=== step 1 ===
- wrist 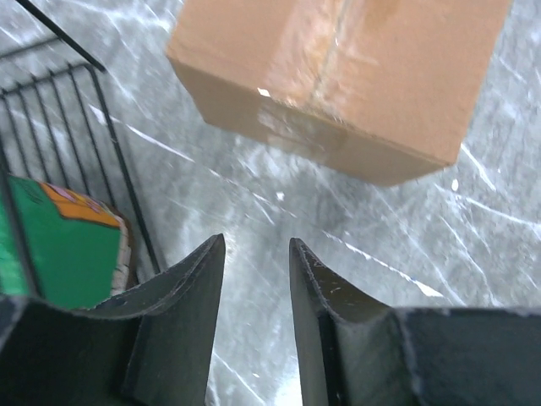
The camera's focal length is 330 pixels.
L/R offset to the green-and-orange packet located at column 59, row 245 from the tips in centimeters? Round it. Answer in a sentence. Seen from the wrist camera, the green-and-orange packet located at column 59, row 245 is offset from the fingertips by 10 cm left.
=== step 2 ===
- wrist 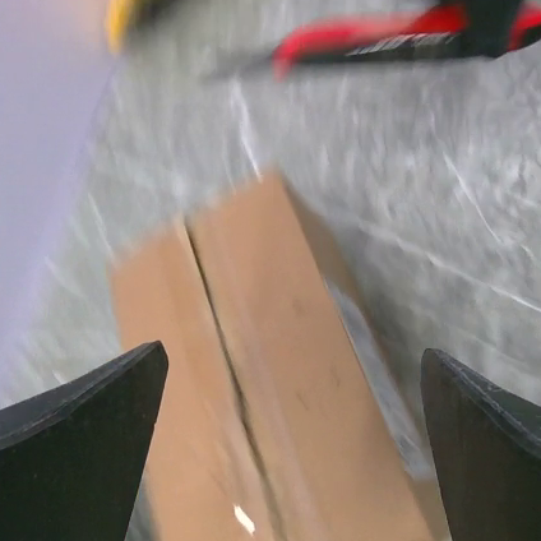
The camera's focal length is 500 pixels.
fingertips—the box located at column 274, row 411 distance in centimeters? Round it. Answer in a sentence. The straight-line distance between the gripper tips and the box located at column 274, row 411 is 16 cm.
